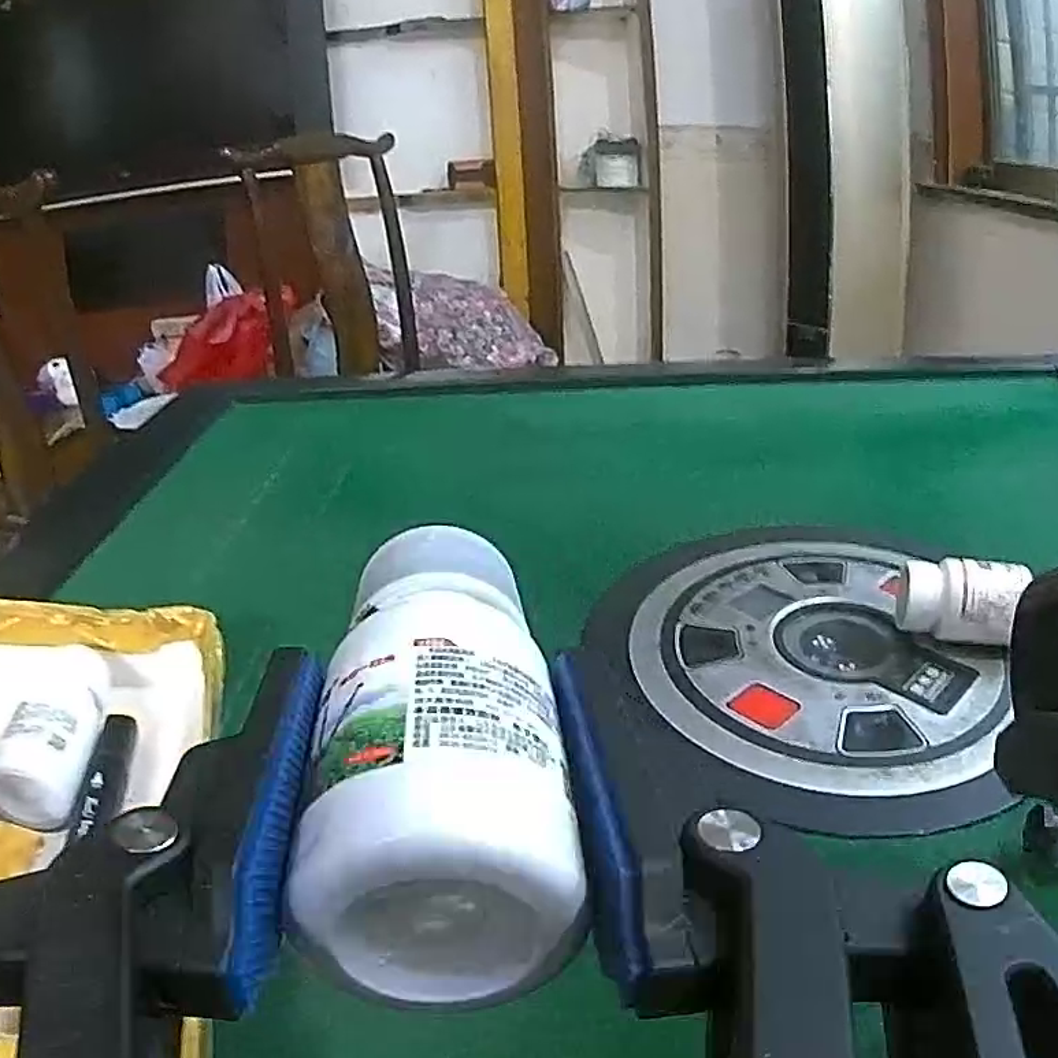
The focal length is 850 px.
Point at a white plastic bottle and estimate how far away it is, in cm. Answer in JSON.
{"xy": [435, 760], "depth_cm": 8.3}
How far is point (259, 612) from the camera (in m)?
0.395
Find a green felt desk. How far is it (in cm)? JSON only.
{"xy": [819, 459], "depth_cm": 52.1}
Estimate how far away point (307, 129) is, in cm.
206.3
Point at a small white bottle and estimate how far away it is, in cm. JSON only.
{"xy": [962, 598], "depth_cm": 29.7}
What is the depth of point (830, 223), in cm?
178.3
